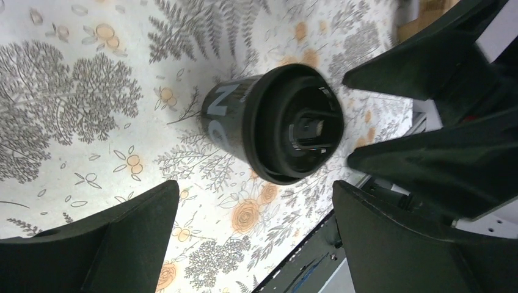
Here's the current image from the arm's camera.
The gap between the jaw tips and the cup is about 0.044 metres.
